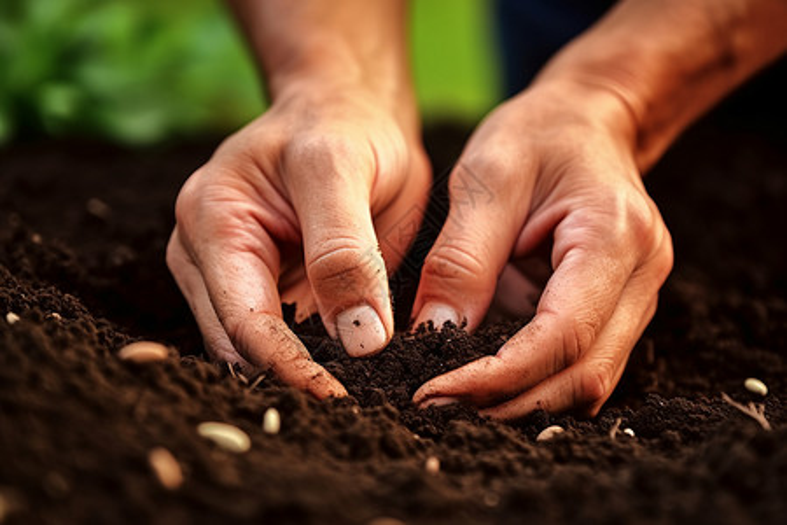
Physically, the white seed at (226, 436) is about 0.015 m in length.
